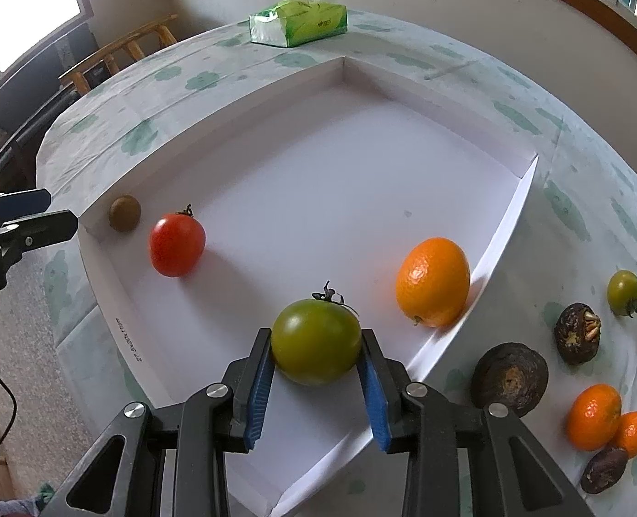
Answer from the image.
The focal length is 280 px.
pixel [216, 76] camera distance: 28.4 centimeters
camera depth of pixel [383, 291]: 14.3 centimeters
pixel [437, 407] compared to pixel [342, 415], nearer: Pixel [437, 407]
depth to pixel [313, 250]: 15.5 centimeters
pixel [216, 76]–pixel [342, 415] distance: 37.4 centimeters
